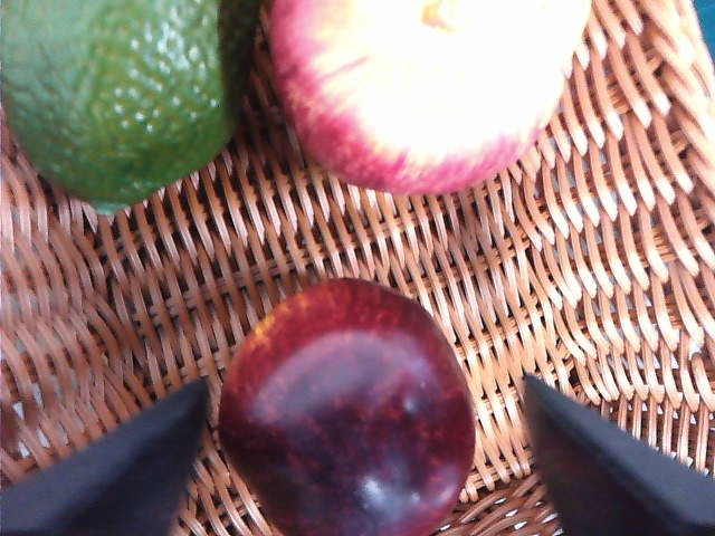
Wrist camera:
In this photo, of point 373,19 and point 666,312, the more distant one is point 666,312.
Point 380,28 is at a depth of 9.7 cm.
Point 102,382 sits 13.9 cm from the camera.
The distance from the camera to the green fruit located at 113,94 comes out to 10.5 cm.
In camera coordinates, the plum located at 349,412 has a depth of 9.9 cm.
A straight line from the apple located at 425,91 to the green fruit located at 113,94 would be 6.4 cm long.
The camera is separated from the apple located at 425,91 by 9.9 cm.
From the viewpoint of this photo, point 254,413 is 10.3 cm away.
